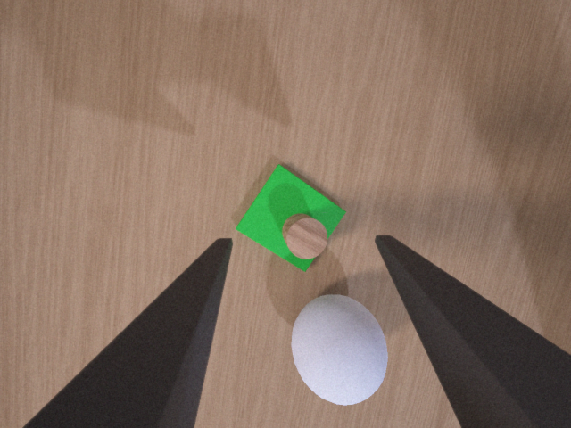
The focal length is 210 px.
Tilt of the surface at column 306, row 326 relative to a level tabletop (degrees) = 78
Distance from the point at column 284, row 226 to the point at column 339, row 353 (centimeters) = 8
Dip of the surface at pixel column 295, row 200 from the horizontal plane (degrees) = 0
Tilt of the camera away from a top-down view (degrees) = 10
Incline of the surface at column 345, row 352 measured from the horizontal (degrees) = 35
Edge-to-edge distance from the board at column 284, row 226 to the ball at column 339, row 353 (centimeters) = 2
